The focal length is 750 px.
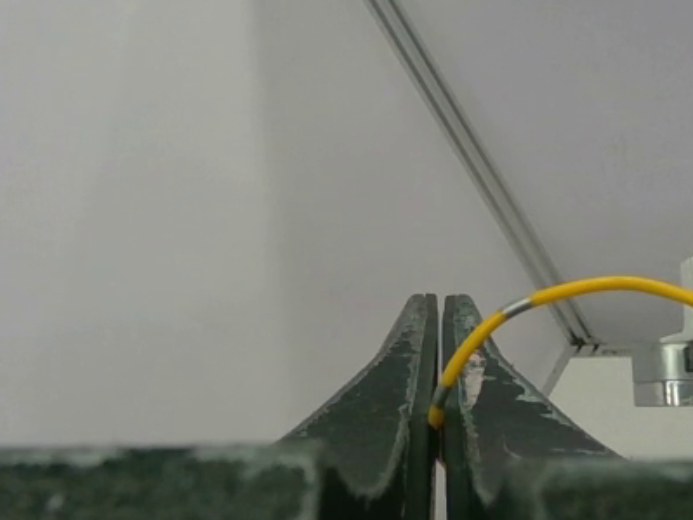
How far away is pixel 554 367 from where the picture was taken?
1.098 meters

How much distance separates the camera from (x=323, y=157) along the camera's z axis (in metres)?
0.874

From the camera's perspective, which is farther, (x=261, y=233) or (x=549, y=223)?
(x=549, y=223)

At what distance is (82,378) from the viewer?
700 mm

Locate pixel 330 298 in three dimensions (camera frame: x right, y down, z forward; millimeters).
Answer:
(-15, 42, 869)

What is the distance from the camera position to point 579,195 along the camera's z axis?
966mm

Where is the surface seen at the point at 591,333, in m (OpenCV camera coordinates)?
(0.375, 0.112, 1.117)

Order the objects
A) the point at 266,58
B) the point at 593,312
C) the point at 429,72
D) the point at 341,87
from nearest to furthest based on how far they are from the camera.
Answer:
the point at 266,58 → the point at 341,87 → the point at 429,72 → the point at 593,312

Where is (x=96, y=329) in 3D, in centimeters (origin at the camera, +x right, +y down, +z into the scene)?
(-21.9, 6.0, 70.8)

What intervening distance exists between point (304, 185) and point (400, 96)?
0.651 ft

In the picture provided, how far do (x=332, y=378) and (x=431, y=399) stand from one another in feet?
2.548

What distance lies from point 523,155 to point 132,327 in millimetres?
539

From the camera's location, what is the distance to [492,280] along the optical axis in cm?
104.2

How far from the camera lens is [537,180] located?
3.260 ft

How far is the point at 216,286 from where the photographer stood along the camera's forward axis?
0.782 metres

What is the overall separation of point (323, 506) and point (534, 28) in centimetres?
88.8

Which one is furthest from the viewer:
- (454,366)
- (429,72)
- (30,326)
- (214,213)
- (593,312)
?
(593,312)

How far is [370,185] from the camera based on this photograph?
917 mm

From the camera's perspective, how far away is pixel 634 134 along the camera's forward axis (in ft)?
2.801

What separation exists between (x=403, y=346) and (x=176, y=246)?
0.669 metres

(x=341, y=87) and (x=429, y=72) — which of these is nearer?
(x=341, y=87)

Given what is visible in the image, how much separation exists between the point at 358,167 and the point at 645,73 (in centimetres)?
35.0

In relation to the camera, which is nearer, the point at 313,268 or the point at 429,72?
the point at 313,268
